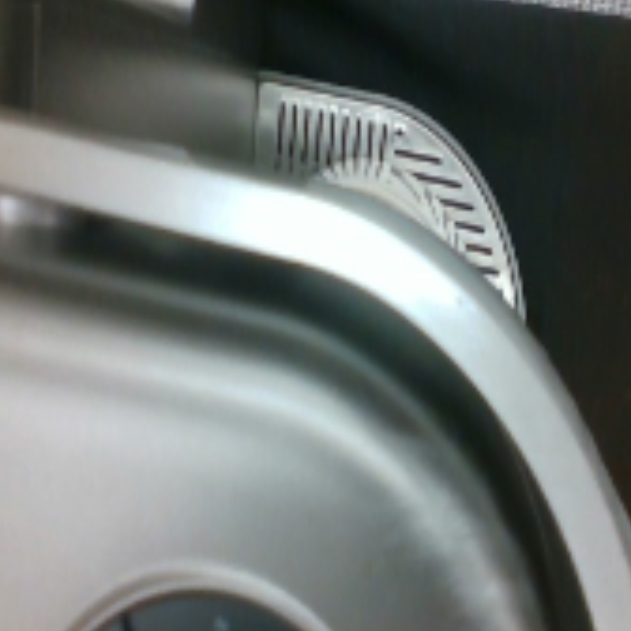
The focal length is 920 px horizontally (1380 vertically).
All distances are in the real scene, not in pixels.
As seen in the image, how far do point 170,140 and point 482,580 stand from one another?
0.186 meters

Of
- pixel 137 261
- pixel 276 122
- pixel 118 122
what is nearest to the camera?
pixel 137 261

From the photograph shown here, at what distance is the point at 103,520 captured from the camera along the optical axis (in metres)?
0.126

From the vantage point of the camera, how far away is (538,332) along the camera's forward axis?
1.374 ft

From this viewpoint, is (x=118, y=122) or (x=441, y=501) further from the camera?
(x=118, y=122)

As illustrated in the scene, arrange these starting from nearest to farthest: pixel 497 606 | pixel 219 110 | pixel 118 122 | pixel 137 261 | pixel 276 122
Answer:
pixel 497 606
pixel 137 261
pixel 118 122
pixel 219 110
pixel 276 122

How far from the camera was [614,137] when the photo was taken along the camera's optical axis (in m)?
0.408

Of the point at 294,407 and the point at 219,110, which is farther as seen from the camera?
the point at 219,110

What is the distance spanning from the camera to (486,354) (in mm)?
129

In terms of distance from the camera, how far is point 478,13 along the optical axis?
0.411 meters

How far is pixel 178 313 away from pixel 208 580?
0.99 inches

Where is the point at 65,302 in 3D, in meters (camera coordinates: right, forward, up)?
(-0.035, 0.131, 0.001)

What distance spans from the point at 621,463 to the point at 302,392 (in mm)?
330

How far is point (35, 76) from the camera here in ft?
0.615

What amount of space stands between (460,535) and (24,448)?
0.194 ft

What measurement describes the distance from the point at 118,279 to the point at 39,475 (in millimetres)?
21

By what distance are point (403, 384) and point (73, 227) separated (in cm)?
5.7

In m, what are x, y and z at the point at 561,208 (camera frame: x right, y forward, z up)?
(0.111, 0.413, 0.032)

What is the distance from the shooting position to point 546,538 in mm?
134

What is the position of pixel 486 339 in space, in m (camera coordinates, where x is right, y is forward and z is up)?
(0.024, 0.129, -0.002)

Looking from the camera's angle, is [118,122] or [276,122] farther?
[276,122]

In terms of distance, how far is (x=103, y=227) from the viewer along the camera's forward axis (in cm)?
14.9

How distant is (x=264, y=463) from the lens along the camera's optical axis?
4.82 inches
